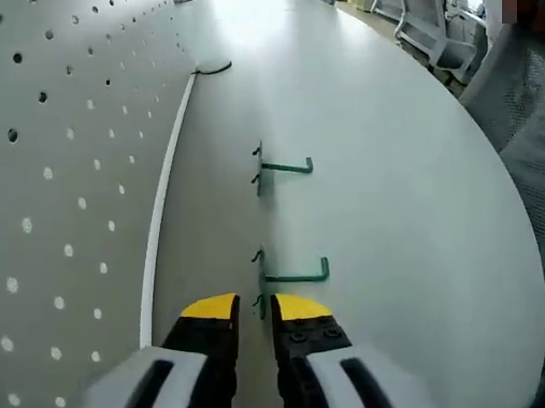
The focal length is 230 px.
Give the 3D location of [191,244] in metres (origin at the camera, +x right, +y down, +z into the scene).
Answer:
(-0.056, 0.029, 0.151)

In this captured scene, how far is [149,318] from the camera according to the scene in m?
0.12

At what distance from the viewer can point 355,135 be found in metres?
0.19

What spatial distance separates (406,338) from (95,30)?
0.27m

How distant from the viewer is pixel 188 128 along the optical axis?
0.22 meters

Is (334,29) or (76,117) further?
(334,29)

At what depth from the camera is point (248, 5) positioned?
55.3 cm

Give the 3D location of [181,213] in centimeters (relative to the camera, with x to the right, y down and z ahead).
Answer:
(-6.9, 0.8, 16.4)

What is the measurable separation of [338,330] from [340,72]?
278mm

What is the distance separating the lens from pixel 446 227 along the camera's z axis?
0.437 ft

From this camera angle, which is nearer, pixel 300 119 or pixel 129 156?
pixel 129 156

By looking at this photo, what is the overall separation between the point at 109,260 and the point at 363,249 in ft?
0.50

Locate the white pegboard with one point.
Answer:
(33,172)

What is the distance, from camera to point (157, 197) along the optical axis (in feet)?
0.54

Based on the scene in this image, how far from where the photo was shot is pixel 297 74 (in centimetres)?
24.9

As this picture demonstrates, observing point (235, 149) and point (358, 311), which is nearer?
point (358, 311)

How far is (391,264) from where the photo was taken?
0.422ft

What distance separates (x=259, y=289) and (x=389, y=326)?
0.278 feet
